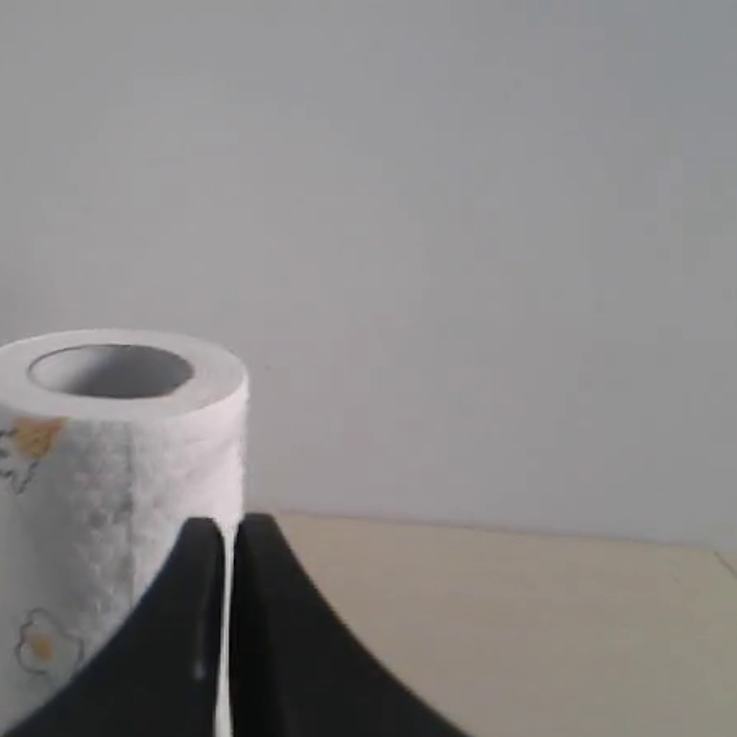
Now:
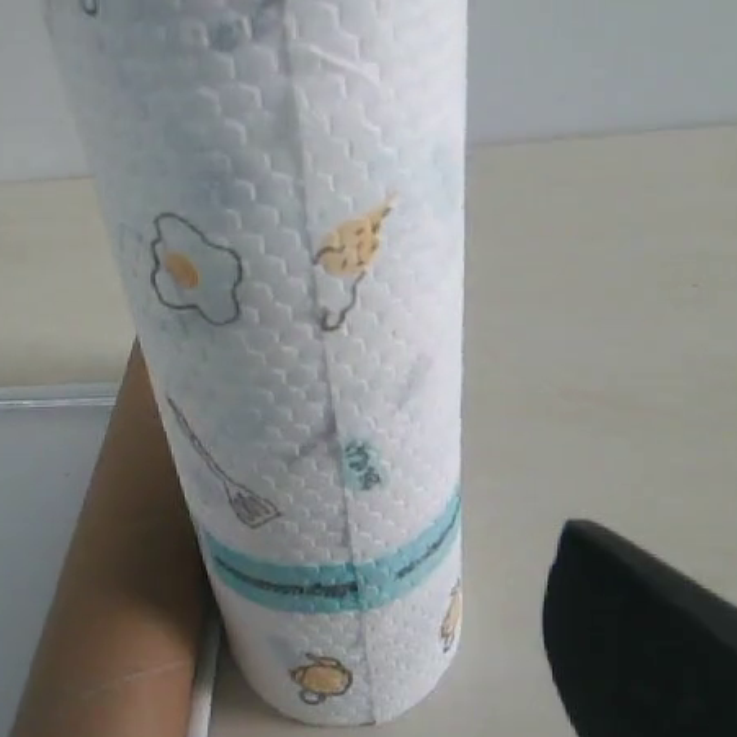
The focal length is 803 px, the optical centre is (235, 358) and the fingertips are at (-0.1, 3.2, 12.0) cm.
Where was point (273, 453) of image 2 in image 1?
out of view
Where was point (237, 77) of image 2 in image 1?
[100, 541]
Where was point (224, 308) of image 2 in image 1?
[65, 676]
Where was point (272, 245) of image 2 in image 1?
[106, 639]
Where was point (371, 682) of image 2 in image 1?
out of view
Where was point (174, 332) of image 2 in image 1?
[24, 690]
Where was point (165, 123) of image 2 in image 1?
[50, 558]
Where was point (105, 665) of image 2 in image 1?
out of view
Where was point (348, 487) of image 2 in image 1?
out of view
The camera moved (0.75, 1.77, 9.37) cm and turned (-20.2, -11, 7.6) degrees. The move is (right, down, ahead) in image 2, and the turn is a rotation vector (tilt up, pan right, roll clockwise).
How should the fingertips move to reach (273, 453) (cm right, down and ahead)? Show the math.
Same point in image 1: out of view, so can't triangulate
Depth by eye ≈ 18.8 cm
Right of the camera = (x - centre x) · depth / focal length = (273 - 235) · 18.8 / 803 = 0.9 cm
Down from the camera = (y - centre y) · depth / focal length = (453 - 358) · 18.8 / 803 = 2.2 cm
Offset = (right, down, depth) - fingertips = (0.9, 2.2, 18.8) - (-0.1, 3.2, 12.0) = (1.0, -1.0, 6.8) cm
Between the fingers? no
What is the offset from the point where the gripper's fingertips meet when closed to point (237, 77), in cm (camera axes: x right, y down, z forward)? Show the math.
Same point in image 1: (100, 541)
Lens distortion: small
Corrected for the turn = (100, 541) rotated by (20.2, 11, -7.6) degrees = (264, 259)
Disparity in y = 259 - 77 = 182 px
Pixels from centre = 259 - 358 = -99 px
Depth = (focal length · move down - pixels from centre · move ahead) / disparity = (803 · 1.77 - (-99) · 9.37) / 182 = (1421.31 - (-927.63)) / 182 = 2348.94 / 182 = 12.9 cm
Right of the camera = (x - centre x) · depth / focal length = (237 - 235) · 12.9 / 803 = 0.0 cm
Down from the camera = (y - centre y) · depth / focal length = (77 - 358) · 12.9 / 803 = -4.5 cm
Offset = (right, down, depth) - fingertips = (0.0, -4.5, 12.9) - (-0.1, 3.2, 12.0) = (0.1, -7.7, 0.9) cm
Between the fingers? no
